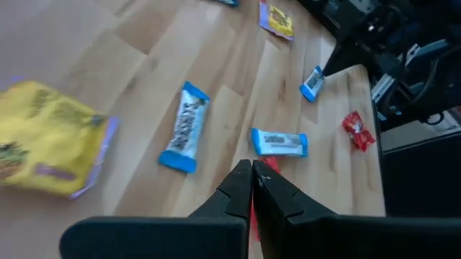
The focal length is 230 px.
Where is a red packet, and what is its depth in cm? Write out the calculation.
Position in the image: (353, 123)
Edge pixels: (347, 115), (368, 145)
Apparent span = √((368 - 347)² + (145 - 115)²) = 37 px
True span ≈ 6.9 cm
Depth = focal length × true span / apparent span = 230 × 6.9 / 37 = 42.9 cm
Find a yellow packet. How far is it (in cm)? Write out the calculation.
Position in the image: (56, 133)
Edge pixels: (27, 188), (64, 95)
Apparent span = √((64 - 27)² + (188 - 95)²) = 100 px
True span ≈ 7.1 cm
Depth = focal length × true span / apparent span = 230 × 7.1 / 100 = 16.3 cm
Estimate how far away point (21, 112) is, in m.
0.153
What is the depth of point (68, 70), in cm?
19.5
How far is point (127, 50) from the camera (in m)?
0.233
